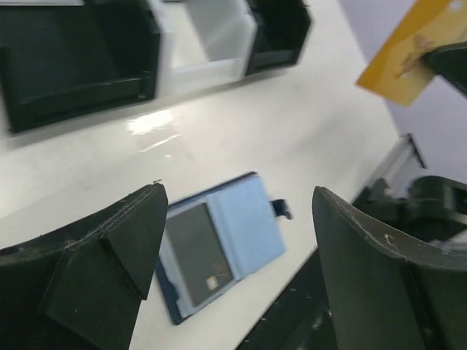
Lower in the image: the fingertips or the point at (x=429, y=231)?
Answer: In the image, the point at (x=429, y=231) appears lower than the fingertips.
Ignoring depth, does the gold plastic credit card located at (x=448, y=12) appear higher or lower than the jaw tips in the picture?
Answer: The gold plastic credit card located at (x=448, y=12) is higher in the picture.
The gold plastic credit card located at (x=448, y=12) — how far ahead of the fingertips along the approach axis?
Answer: I'd say 0.118 m.
